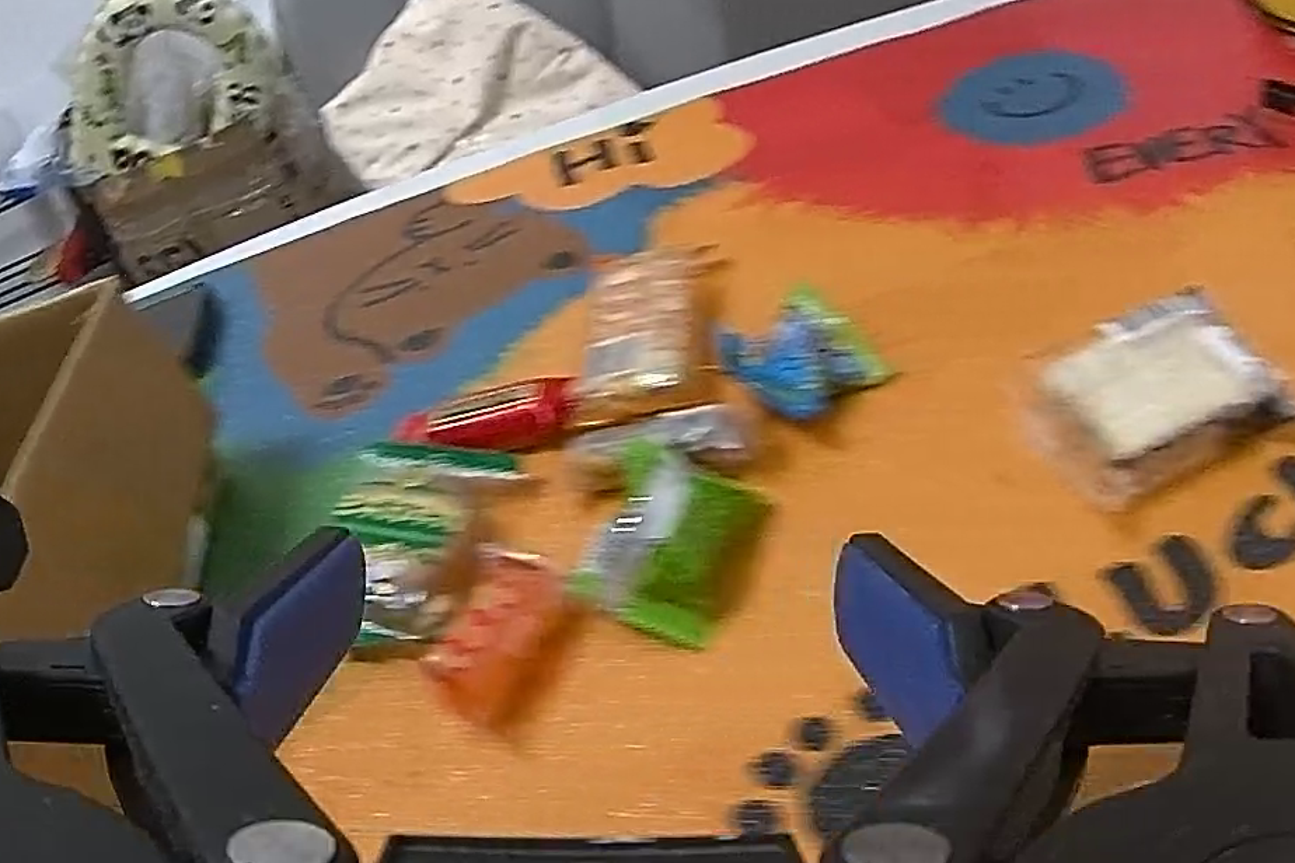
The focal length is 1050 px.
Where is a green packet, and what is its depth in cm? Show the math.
Position in the image: (659, 558)
Edge pixels: (631, 627), (701, 469)
Size in pixels = √((701 - 631)² + (627 - 469)²) = 173 px
Actual size ≈ 5.0 cm
Distance = focal length × actual size / size in pixels = 1050 × 5.0 / 173 = 30.3 cm
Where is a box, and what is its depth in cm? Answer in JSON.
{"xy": [67, 406], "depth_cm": 30.7}
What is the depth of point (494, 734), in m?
0.275
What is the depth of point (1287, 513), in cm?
24.1
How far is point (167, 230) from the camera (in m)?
1.769
